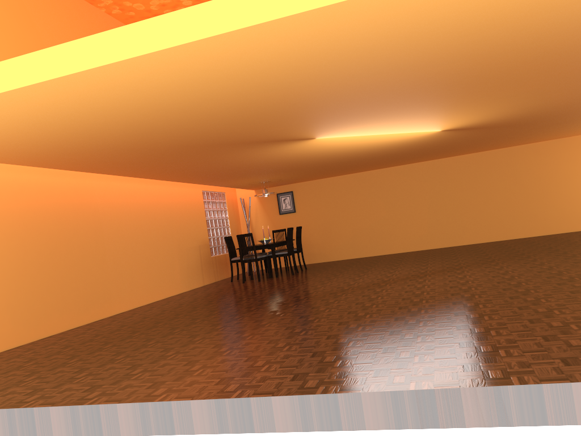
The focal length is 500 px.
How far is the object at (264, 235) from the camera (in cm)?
877.4
